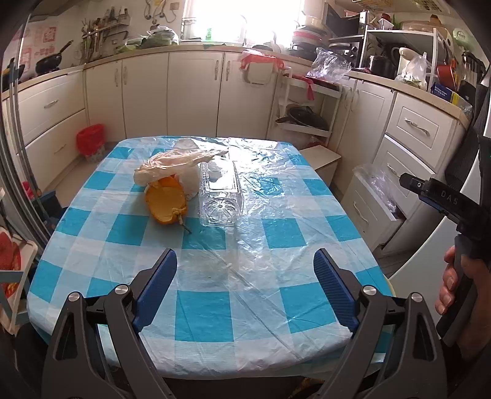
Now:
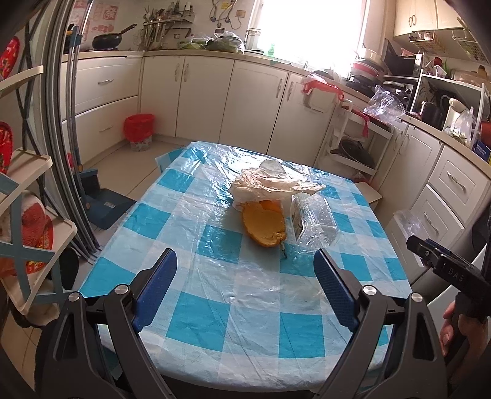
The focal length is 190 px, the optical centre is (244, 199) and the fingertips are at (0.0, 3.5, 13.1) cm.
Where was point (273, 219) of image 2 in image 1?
[173, 195]
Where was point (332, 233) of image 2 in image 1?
[235, 197]
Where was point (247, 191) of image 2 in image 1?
[143, 174]
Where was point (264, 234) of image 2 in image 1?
[167, 213]
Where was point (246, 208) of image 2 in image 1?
[149, 190]
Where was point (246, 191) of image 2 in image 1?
[143, 174]
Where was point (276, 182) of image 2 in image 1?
[175, 158]
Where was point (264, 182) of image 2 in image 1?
[164, 161]
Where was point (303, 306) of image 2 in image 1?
[206, 282]
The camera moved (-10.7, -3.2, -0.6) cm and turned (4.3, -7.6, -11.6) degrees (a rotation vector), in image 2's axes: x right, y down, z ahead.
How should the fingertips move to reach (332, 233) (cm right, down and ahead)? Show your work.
In image 1: (235, 197)
Lens distortion: too large to triangulate
Depth ≈ 24.7 cm
Right of the camera ≈ 12.6 cm
Down from the camera ≈ 4.9 cm
From the fingertips = (right, down, depth) - fingertips = (12.6, 4.9, 24.7) - (0.0, 3.5, 13.1) = (12.6, 1.4, 11.6) cm
Is that point where the fingertips would close? no
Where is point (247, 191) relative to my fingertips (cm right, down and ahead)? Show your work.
In image 1: (143, 174)
Lens distortion: too large to triangulate
Depth ≈ 26.9 cm
Right of the camera = (x - centre x) · depth / focal length = (247 - 244) · 26.9 / 190 = 0.4 cm
Down from the camera = (y - centre y) · depth / focal length = (191 - 199) · 26.9 / 190 = -1.1 cm
From the fingertips = (right, down, depth) - fingertips = (0.4, -1.1, 26.9) - (0.0, 3.5, 13.1) = (0.4, -4.6, 13.8) cm
Is that point where the fingertips would close? no
